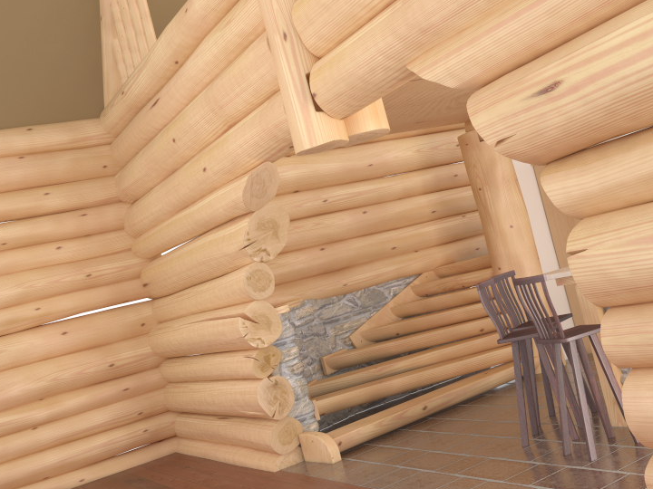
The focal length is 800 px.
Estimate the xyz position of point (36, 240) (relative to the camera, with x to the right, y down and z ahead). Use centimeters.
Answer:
(-349, -5, 987)

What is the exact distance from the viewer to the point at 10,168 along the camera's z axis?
982 centimetres

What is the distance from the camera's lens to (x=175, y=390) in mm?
9989

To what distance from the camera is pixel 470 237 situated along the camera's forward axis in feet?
35.2

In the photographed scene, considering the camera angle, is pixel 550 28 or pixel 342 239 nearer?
pixel 550 28

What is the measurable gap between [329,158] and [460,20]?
5516mm

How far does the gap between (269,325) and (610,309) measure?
439 centimetres

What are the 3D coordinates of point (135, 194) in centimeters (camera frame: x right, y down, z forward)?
(-234, -62, 1001)

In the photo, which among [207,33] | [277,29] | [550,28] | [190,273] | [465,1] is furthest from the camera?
[190,273]

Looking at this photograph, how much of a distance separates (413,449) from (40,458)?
4866 millimetres

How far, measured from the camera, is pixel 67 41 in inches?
387

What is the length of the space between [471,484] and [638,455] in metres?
1.15

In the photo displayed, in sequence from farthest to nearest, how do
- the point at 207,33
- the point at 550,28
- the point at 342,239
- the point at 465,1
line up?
the point at 342,239, the point at 207,33, the point at 465,1, the point at 550,28

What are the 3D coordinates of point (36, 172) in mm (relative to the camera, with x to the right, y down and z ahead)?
(-3515, -874, 9964)

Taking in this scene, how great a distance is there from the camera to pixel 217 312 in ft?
27.4

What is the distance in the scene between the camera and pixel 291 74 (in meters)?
5.80

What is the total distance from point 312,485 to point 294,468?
853 millimetres

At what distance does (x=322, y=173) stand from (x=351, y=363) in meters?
2.29

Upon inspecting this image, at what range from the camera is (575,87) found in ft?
11.7

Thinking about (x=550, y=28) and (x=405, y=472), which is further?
(x=405, y=472)

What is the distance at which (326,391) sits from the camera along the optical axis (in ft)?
28.9

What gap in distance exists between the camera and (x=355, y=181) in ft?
32.9

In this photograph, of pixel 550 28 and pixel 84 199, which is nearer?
pixel 550 28
